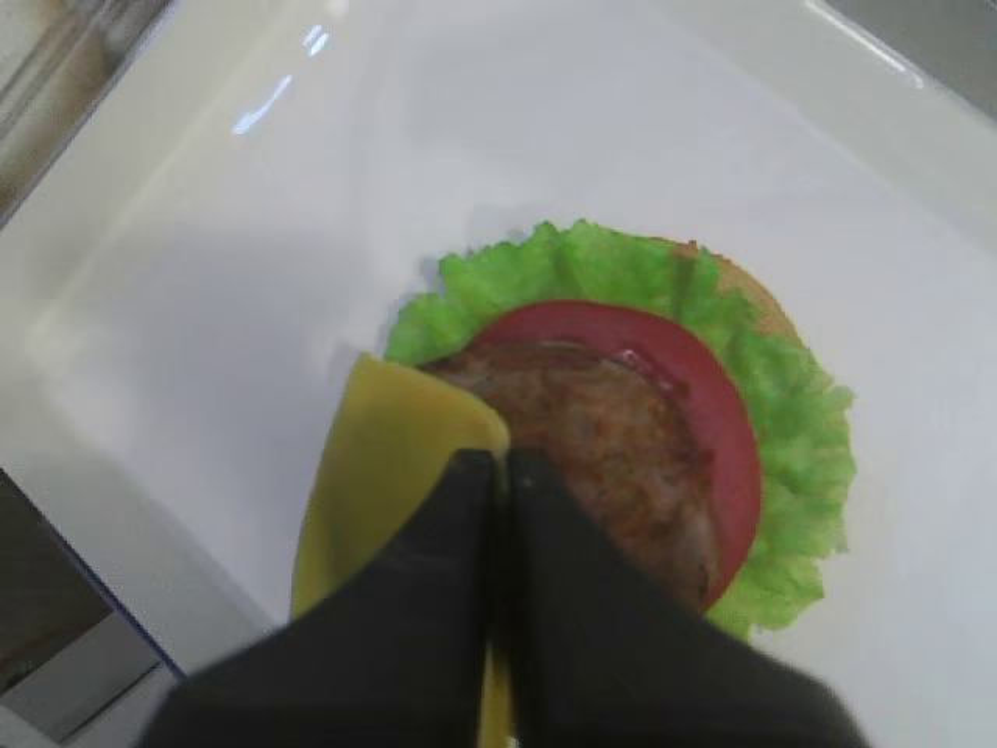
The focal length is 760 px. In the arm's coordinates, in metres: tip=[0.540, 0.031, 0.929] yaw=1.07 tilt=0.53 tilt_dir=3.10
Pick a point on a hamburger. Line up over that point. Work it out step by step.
Hamburger: pixel (625, 419)
Going straight down, the gripper lands at: (577, 471)
Error right in the picture ≈ 0.016 m
Error up in the picture ≈ 0.014 m
Picture right, in the arm's axes = (cos(yaw), sin(yaw)) = (cos(1.07), sin(1.07)) = (0.480, 0.877)
Picture up, in the arm's axes = (-sin(yaw), cos(yaw)) = (-0.877, 0.480)
Move = error right × picture right + error up × picture up = 0.016 × (0.480, 0.877) + 0.014 × (-0.877, 0.480) = (-0.005, 0.021) m
Target = tip + move = (0.540, 0.031) + (-0.005, 0.021) = (0.535, 0.052) m
Distance to move = √((-0.005)² + 0.021²) = 0.022 m
Lined up already (within 0.02 m)? 0.022 ≥ 0.02, so no
